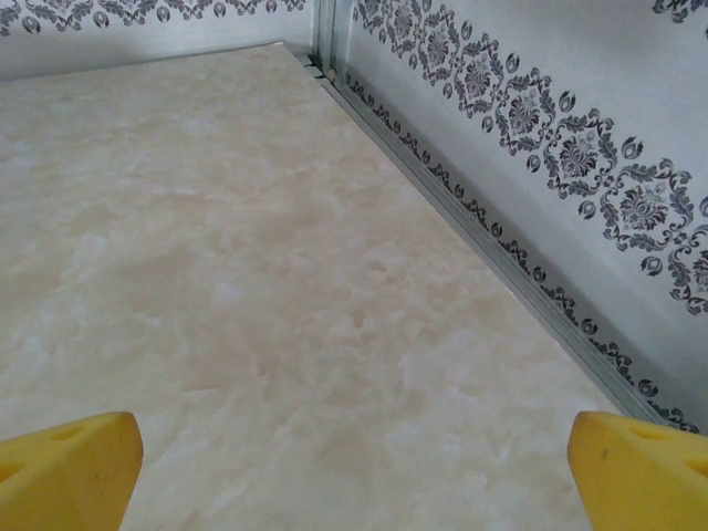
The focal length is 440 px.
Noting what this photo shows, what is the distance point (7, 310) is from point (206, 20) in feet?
1.22

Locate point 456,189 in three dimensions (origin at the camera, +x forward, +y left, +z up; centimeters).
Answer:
(44.8, -10.5, 8.3)

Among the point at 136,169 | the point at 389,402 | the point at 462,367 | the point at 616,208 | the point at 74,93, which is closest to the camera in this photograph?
the point at 389,402

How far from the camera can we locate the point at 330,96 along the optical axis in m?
0.47

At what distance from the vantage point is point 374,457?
239 mm

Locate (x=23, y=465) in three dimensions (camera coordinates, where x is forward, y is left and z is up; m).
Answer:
(0.068, 0.052, -0.031)

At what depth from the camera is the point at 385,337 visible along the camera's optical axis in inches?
11.33

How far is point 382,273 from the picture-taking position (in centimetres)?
32.2

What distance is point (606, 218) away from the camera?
31.2 centimetres

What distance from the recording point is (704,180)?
0.825 feet

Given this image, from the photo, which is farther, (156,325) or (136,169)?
(136,169)

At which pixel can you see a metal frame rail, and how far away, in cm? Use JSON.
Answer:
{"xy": [469, 229], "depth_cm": 40.7}

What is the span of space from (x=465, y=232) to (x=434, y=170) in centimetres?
11.2

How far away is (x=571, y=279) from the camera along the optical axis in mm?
357

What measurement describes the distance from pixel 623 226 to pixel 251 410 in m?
0.28

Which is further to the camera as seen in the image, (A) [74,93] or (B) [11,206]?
(A) [74,93]

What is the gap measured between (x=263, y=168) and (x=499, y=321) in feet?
0.76

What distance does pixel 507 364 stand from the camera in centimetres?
28.5
